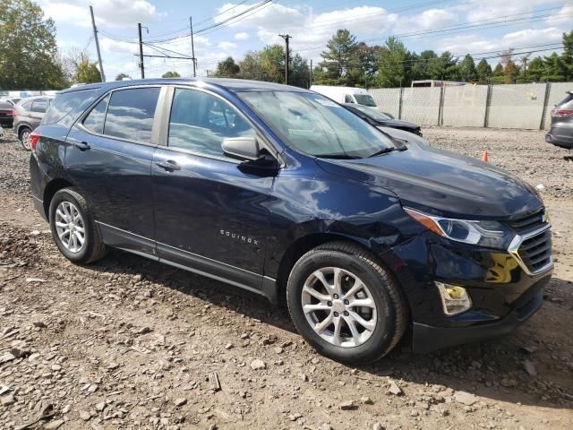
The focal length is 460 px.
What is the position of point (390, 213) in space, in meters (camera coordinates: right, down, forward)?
(0.62, -0.01, 2.71)

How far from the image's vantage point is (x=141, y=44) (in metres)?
43.4

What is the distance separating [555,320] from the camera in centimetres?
355

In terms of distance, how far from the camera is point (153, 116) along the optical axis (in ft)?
12.7

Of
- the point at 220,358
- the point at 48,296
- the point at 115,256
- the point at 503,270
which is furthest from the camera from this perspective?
the point at 115,256

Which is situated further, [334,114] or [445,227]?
[334,114]

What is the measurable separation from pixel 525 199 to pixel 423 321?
1089mm

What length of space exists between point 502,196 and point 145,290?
2995 millimetres

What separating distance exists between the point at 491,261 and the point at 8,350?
315cm

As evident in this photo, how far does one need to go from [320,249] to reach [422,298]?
69cm

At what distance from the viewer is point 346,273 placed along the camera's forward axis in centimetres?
288

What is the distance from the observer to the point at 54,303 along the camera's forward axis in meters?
3.83

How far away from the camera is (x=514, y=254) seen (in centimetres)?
265

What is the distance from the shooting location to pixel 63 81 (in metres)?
72.2

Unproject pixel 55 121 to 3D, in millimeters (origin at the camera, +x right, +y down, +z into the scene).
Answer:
(-2386, -965, 4727)

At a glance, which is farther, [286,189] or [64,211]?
[64,211]

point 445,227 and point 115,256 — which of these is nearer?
point 445,227

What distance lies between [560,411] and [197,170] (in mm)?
2777

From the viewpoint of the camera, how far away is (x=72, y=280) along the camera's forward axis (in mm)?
4270

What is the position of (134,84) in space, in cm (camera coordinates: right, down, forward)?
(-139, -119, 419)

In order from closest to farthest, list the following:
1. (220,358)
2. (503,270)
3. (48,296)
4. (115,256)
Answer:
1. (503,270)
2. (220,358)
3. (48,296)
4. (115,256)

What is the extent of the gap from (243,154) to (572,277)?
338 centimetres

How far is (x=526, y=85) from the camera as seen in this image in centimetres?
2522
